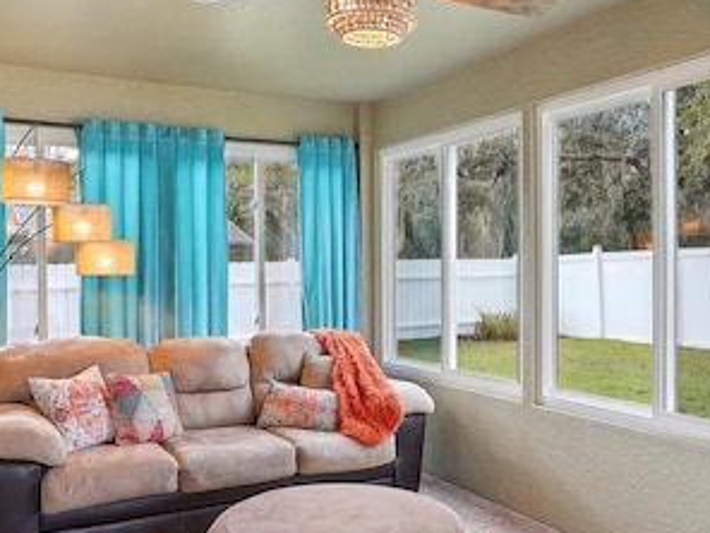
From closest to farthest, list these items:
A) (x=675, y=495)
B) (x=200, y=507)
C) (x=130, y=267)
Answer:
(x=675, y=495), (x=200, y=507), (x=130, y=267)

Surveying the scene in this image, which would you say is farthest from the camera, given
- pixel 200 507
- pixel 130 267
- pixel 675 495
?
pixel 130 267

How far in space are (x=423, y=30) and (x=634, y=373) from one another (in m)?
1.99

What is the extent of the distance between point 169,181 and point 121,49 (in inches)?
37.9

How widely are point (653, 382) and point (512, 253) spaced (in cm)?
124

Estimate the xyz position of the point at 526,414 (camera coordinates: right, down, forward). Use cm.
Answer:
(92, 78, 386)

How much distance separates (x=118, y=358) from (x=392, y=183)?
7.52 feet

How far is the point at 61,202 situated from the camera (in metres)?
4.02

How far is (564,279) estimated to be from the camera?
3831 millimetres

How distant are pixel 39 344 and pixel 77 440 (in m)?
0.73

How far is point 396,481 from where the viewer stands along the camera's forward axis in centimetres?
408

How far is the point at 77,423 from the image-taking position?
12.0 feet

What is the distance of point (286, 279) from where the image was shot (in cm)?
535

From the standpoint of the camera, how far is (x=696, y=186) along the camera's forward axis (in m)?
3.15

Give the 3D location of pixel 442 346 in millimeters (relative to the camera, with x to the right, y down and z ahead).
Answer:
(588, 529, 4833)

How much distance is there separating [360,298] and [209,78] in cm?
183

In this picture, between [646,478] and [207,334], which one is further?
[207,334]

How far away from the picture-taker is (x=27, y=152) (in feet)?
15.4

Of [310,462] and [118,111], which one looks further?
[118,111]

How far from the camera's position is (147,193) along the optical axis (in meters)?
4.84

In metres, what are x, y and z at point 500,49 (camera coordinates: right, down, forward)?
(0.81, -1.20, 4.06)

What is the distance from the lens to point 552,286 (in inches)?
152

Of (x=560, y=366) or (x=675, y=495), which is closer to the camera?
(x=675, y=495)
